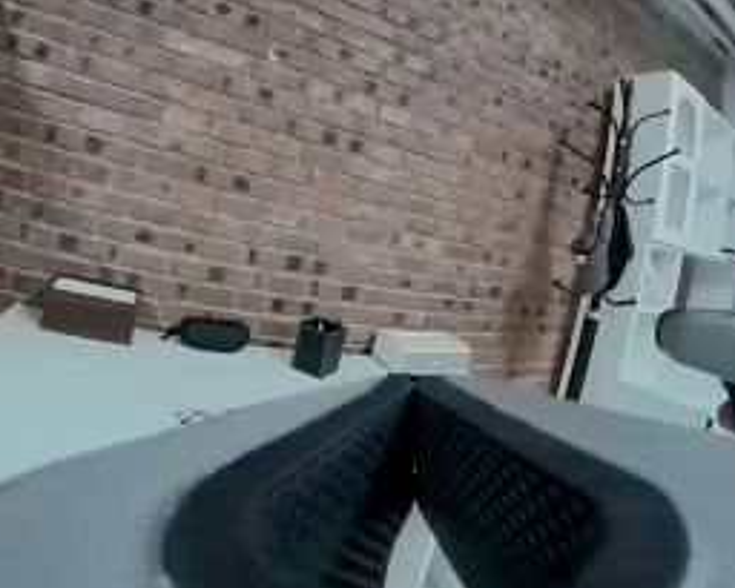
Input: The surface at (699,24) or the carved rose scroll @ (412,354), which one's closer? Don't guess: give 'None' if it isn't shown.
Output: None
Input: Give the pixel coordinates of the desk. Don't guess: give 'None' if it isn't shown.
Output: (38,402)
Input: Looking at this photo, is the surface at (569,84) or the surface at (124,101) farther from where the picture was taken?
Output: The farther one is the surface at (569,84).
